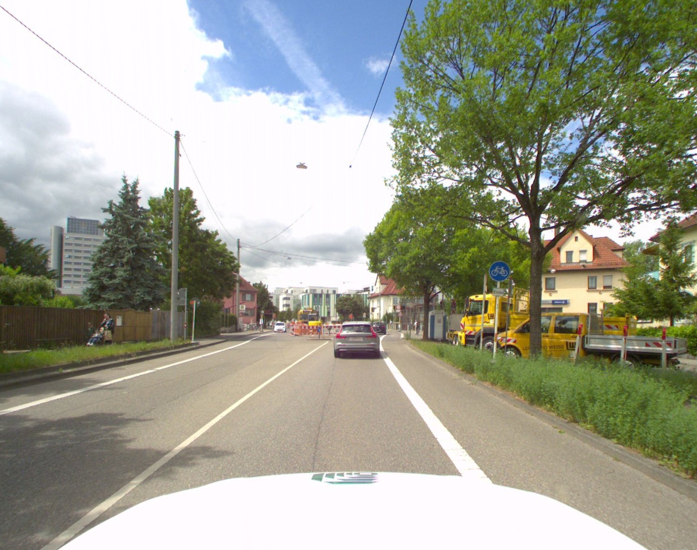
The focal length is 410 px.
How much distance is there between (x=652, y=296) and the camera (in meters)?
22.0

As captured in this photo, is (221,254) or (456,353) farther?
(221,254)

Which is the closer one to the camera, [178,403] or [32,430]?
[32,430]

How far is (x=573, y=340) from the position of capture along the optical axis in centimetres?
1289

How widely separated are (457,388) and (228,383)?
546 centimetres

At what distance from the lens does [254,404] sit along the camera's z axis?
23.5 ft

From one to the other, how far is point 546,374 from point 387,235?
2131 cm

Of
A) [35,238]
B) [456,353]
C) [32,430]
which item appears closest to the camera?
[32,430]

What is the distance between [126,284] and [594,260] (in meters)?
45.3

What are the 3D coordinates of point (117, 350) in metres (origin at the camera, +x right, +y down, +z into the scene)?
(-8.51, 2.74, 14.52)

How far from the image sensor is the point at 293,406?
6.96m

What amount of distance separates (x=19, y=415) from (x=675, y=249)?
28738 millimetres

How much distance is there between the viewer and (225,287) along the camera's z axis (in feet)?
122

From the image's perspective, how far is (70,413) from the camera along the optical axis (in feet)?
21.0

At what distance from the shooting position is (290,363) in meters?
14.1

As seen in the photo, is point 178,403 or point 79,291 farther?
point 79,291

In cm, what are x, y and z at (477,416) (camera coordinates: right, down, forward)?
(197, 216, 612)

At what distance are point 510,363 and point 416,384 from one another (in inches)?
82.6

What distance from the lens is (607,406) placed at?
192 inches

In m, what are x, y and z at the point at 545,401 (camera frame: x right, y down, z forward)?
(3.20, 2.05, 6.53)

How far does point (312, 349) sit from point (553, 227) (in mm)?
12863

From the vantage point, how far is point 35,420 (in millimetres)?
6062

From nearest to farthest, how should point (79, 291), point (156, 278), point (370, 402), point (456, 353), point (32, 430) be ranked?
point (32, 430) → point (370, 402) → point (456, 353) → point (79, 291) → point (156, 278)
